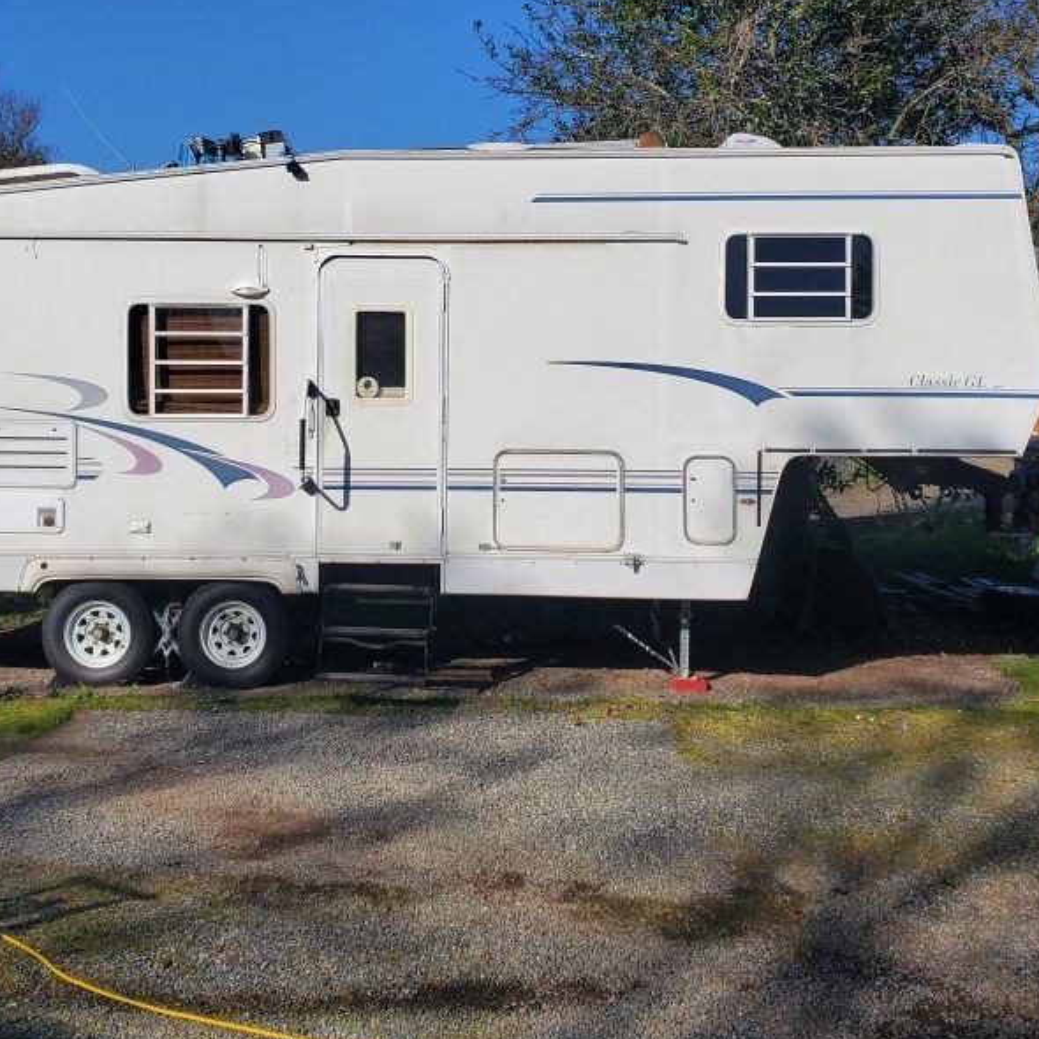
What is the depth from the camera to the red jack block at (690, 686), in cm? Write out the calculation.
Edge pixels: (668, 684), (711, 684)
Physical size parallel to the image plane ≈ 28.8 cm
Apparent size = 711 - 668 = 43 px
Focal length ≈ 1270 px
Depth = focal length · physical size / apparent size = 1270 · 28.8 / 43 = 850.6 cm
